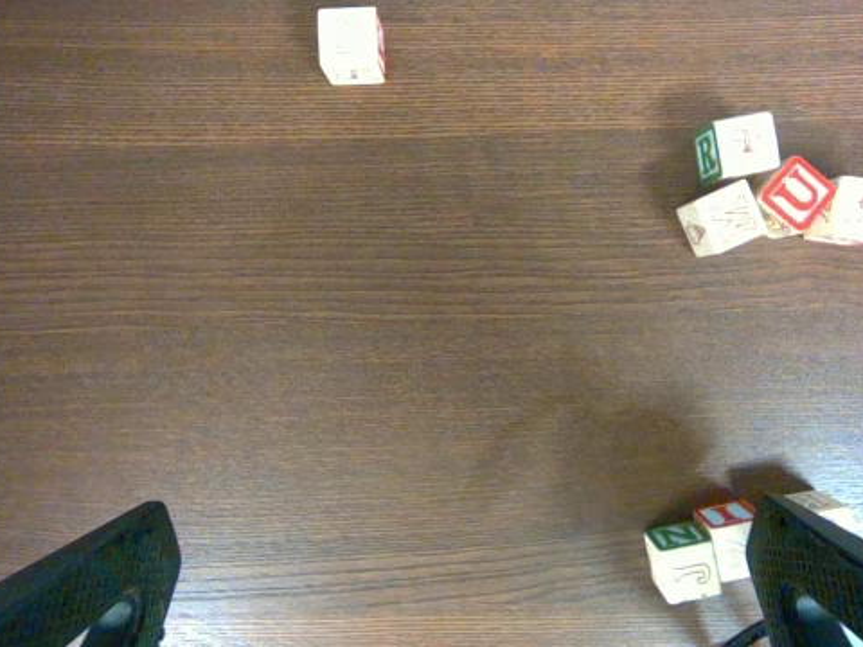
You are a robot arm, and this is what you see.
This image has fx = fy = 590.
Q1. If the arm picks up objects in order from the right of the image to the left, which does it grab first, the pale block near (727, 520) or the cube near (351, 38)?
A1. the pale block

Q2. In a horizontally mirrored copy of this shot, the K-and-pineapple block near (684, 567) sits on which side of the cube near (351, 38), right or left?
A2. left

Q3. If you kept only the pixel columns with index above width / 2, would the K-and-pineapple block near (684, 567) still be visible?
A3. yes

Q4. Suppose the gripper picks items starting from the bottom of the frame and working up. Which of the cube near (351, 38) or the pale block near (727, 520) does it pick first?
A4. the pale block

Q5. Turning the photo upside down by flipping it top to bottom, on which side would the pale block near (727, 520) appear, right or left?
A5. right

